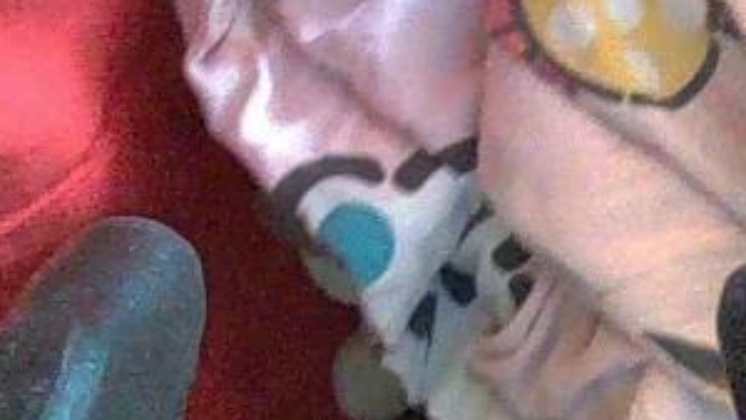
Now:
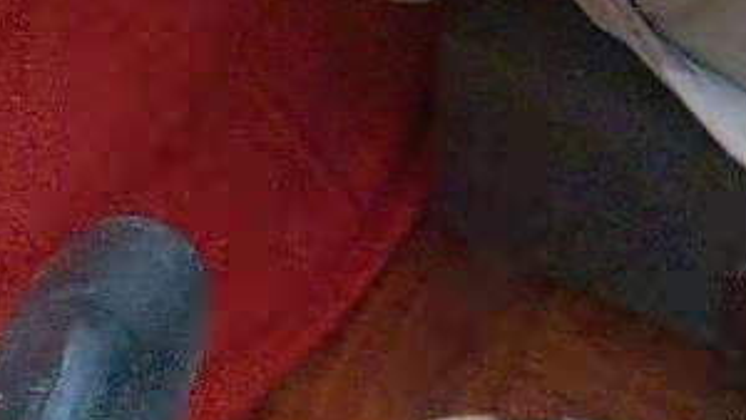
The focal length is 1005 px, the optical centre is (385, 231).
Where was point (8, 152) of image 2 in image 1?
out of view
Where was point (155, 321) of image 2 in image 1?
on the gripper
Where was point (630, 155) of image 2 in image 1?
out of view
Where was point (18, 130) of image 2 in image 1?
out of view
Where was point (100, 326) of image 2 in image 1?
on the gripper
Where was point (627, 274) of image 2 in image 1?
out of view
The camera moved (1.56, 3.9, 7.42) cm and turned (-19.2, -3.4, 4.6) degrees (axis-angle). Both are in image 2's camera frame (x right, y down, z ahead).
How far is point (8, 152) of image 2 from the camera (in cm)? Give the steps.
Match in image 1: out of view, so can't triangulate
Depth by eye ≈ 34.7 cm
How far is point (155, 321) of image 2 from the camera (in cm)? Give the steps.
Match in image 1: it moves with the camera, so can't triangulate
Depth by eye ≈ 8.2 cm
